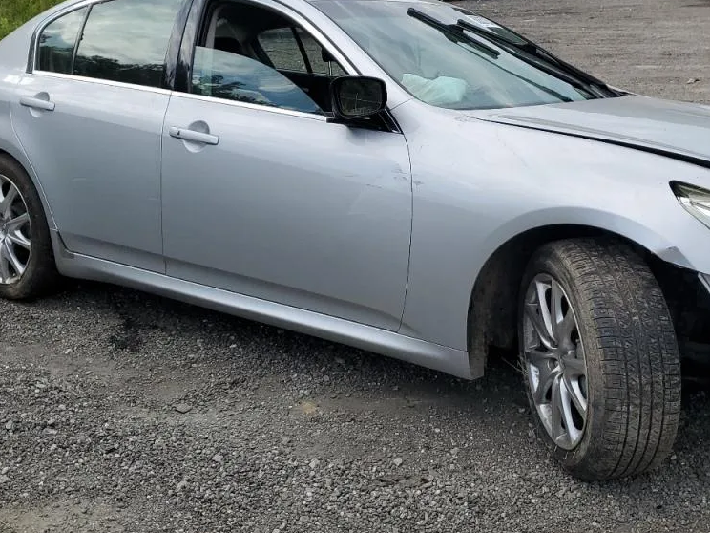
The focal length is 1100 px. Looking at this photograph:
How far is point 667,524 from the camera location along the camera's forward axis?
127 inches

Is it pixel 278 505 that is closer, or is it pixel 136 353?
pixel 278 505

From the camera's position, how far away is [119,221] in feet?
15.5

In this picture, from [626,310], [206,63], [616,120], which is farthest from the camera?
[206,63]

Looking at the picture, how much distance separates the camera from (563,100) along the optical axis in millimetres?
4288

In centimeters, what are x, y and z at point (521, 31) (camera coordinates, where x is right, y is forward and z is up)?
(271, 1768, 383)

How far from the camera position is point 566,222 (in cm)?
335

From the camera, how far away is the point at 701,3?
74.0 ft

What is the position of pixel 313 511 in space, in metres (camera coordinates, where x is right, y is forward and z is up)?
(-0.12, 3.42, -0.75)

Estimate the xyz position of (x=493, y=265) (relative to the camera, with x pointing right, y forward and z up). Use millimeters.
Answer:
(459, 3622, 5)

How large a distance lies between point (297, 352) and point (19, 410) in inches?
43.3

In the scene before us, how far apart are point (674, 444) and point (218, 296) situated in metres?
1.87

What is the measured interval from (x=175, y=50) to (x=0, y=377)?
1.49 metres

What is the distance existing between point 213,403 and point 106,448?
1.53ft

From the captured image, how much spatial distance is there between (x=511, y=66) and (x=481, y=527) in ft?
6.62

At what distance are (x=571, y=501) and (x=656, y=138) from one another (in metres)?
1.21

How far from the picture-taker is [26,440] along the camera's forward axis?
3.95 meters

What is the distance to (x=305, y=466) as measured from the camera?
3.69 m

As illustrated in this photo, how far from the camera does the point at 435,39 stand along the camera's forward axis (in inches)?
176

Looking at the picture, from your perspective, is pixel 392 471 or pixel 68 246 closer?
pixel 392 471

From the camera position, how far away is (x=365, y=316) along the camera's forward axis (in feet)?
13.0

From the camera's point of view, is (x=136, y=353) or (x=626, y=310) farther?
(x=136, y=353)

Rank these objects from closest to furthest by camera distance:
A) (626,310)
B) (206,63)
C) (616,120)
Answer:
(626,310)
(616,120)
(206,63)
